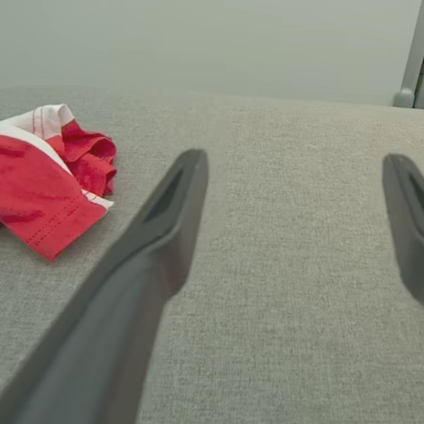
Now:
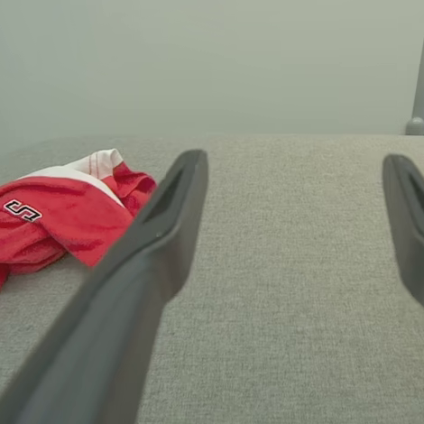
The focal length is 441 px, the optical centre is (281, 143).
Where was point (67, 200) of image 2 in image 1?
[1, 162]
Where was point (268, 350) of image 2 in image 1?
[231, 352]
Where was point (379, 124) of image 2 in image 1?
[366, 90]
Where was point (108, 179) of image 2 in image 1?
[55, 140]
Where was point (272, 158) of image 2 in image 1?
[251, 124]
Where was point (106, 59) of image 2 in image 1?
[76, 5]
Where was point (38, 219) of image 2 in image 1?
out of view
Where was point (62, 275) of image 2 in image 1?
out of view
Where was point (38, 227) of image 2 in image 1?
out of view
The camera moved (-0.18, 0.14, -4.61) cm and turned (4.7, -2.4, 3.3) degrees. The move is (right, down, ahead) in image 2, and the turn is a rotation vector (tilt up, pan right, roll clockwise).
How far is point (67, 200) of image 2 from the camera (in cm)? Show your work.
Match in image 1: (1, 162)
Lens distortion: small
Without the rotation = (1, 162) rotated by (-4.7, 2.4, -3.3) degrees = (27, 213)
Shift in x = 27 − 67 = -40 px
Pixels from centre = 27 − 281 = -254 px
Depth = (focal length × move right − pixels from centre × move ahead) ÷ shift = (441 × (-0.18) − (-254) × (-4.61)) ÷ (-40) = (-79.38 − 1170.94) ÷ (-40) = -1250.32 ÷ (-40) = 31.3 cm
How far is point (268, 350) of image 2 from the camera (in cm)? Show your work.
Match in image 1: (231, 352)
Lens distortion: small
Without the rotation = (231, 352) rotated by (-4.7, 2.4, -3.3) degrees = (261, 400)
Shift in y = 400 − 350 = 50 px
Pixels from centre = 400 − 143 = 257 px
Depth = (focal length × move down − pixels from centre × move ahead) ÷ shift = (441 × 0.14 − 257 × (-4.61)) ÷ 50 = (61.74 − (-1184.77)) ÷ 50 = 1246.51 ÷ 50 = 24.9 cm
